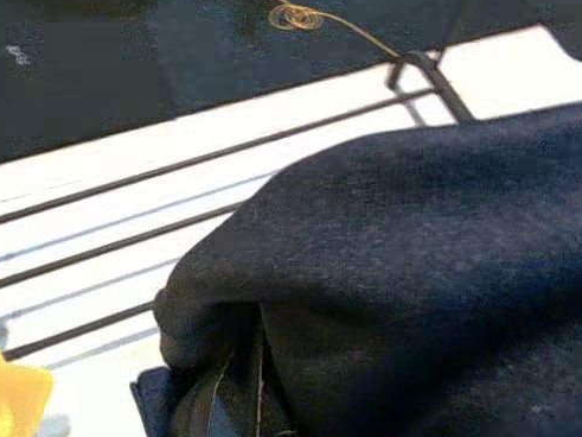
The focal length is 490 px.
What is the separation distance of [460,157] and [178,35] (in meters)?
1.11

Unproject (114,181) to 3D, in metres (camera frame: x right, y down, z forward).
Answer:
(-0.333, -0.070, 0.890)

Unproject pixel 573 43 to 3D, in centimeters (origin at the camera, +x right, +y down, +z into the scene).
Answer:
(62.9, -39.0, 109.6)

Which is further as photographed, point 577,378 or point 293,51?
point 293,51

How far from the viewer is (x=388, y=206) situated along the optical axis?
67 mm

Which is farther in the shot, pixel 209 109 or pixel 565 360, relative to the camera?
pixel 209 109

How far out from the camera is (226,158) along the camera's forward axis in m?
0.92

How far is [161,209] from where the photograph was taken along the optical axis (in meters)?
0.87

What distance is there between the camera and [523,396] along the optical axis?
0.06 m

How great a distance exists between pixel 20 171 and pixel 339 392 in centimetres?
98.7

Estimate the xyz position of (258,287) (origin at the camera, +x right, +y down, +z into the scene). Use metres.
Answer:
(-0.005, 0.010, 0.070)

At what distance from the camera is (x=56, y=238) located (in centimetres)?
83.4

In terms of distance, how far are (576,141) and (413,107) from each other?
96.9 centimetres

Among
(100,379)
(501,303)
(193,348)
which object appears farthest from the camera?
(100,379)

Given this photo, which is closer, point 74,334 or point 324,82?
point 74,334

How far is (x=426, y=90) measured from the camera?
0.98 meters

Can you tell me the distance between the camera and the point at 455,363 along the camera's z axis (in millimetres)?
61

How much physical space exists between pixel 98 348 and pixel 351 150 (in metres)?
0.78

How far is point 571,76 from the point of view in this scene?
1.05 meters

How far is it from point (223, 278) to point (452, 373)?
36 millimetres

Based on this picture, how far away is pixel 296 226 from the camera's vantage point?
7.0 cm

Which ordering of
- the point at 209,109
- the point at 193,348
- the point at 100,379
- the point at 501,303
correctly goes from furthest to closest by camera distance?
the point at 209,109, the point at 100,379, the point at 193,348, the point at 501,303

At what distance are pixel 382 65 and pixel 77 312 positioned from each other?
2.554 ft
